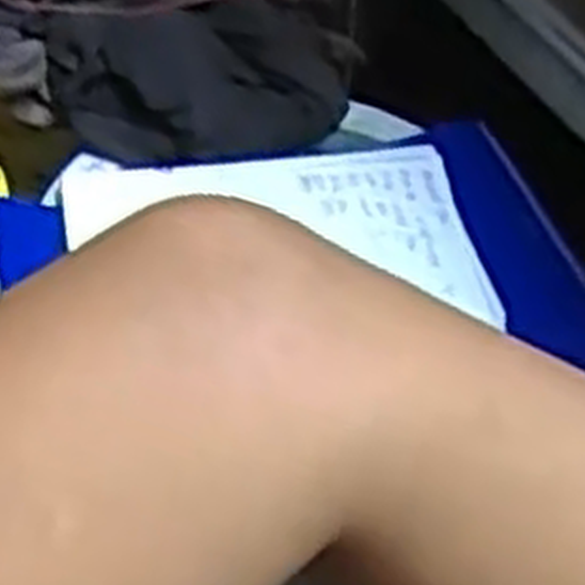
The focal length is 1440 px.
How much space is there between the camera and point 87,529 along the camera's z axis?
1.348 feet

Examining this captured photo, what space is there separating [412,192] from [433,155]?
0.079ft

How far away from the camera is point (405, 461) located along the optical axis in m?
0.444

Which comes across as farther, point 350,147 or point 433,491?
point 350,147

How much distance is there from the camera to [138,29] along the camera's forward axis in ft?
2.520

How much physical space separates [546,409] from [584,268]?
0.339 meters

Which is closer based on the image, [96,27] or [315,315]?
[315,315]

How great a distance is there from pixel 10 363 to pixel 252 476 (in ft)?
0.258

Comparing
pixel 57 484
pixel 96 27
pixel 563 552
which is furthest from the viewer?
pixel 96 27

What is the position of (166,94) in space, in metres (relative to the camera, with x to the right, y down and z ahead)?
(-0.066, -0.104, 0.752)

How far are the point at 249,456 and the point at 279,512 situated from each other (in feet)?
0.066

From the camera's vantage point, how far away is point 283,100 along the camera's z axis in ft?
2.661

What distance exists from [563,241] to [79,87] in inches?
10.89

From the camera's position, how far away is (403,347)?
17.95 inches

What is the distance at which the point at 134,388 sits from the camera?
0.417 meters

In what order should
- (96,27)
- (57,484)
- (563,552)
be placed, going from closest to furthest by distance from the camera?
(57,484)
(563,552)
(96,27)

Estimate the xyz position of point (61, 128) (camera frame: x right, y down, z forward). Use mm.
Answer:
(-128, -91, 792)

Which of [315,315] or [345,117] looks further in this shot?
[345,117]

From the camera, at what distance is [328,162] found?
0.789m

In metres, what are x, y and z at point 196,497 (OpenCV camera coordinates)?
(-0.028, 0.059, 0.420)

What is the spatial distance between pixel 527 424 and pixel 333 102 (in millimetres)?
378

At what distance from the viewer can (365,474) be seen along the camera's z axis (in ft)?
1.442

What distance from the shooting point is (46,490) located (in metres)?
0.410
